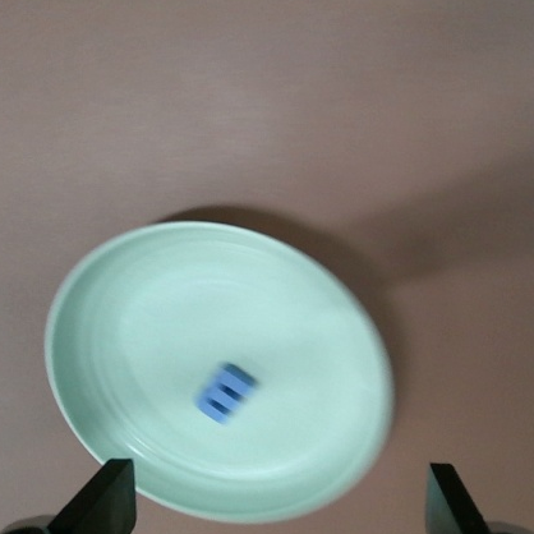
> i need the depth for the round pale mint-green plate
The depth is 0.286 meters.
> Give me the width of the round pale mint-green plate, please.
roughly 0.200 meters
